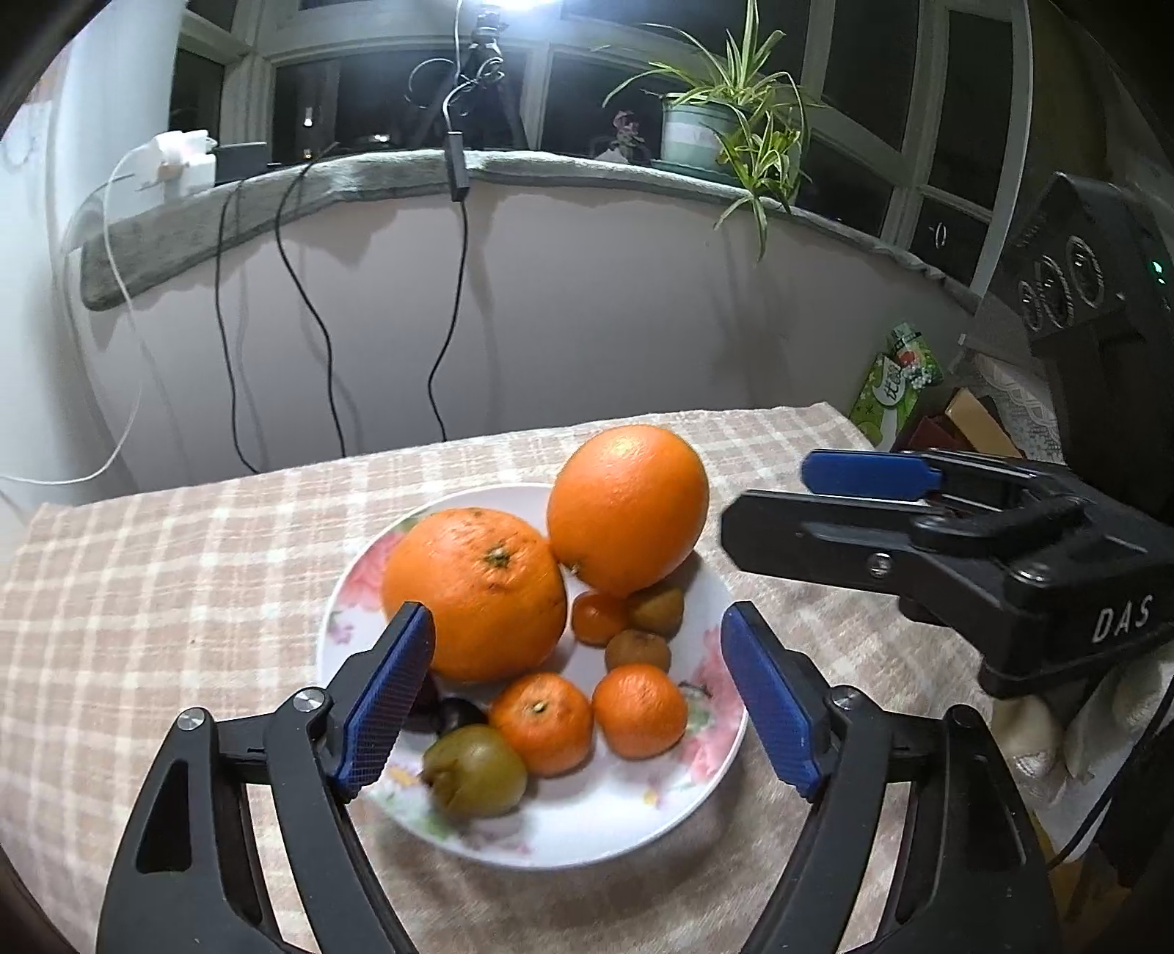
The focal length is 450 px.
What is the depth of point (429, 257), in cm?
36.7
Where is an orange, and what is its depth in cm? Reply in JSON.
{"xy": [486, 577], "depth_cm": 15.1}
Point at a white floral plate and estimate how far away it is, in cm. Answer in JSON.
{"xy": [613, 806], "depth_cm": 12.9}
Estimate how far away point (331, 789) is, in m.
0.053
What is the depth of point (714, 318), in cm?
52.3
